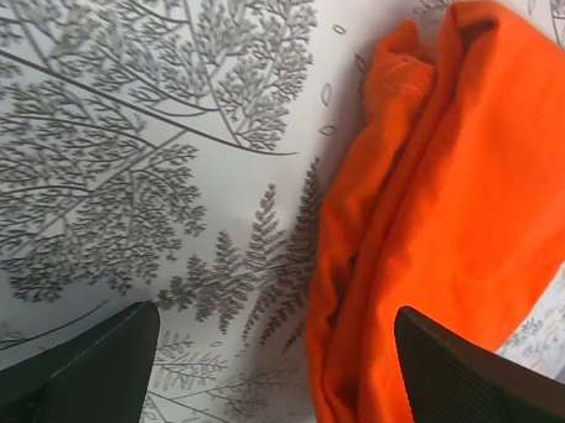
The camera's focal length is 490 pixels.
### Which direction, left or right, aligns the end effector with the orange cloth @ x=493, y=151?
right

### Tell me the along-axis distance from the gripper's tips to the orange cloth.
0.064m

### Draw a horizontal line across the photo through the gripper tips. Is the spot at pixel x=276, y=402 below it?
yes

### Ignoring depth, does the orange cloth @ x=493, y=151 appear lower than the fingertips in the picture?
no

